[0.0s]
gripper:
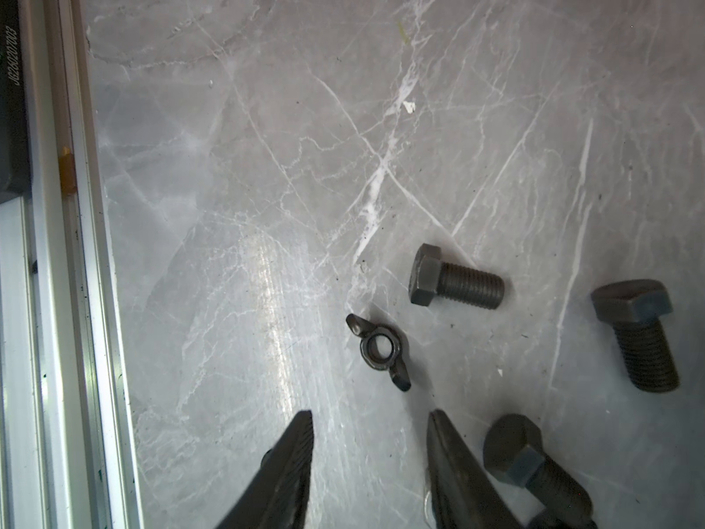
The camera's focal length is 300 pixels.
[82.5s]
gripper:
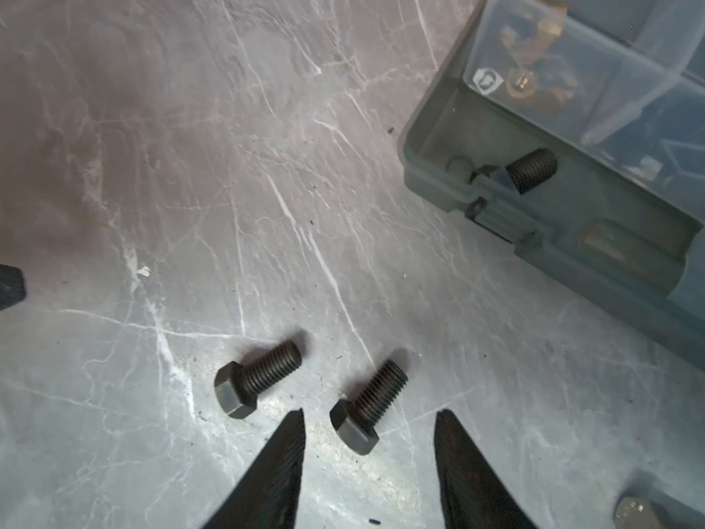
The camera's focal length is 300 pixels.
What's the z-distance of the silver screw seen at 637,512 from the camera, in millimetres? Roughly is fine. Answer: Around 140 mm.
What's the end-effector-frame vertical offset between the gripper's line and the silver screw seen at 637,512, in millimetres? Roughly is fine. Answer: Down 76 mm.
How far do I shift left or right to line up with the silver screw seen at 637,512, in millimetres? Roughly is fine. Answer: Right 128 mm.
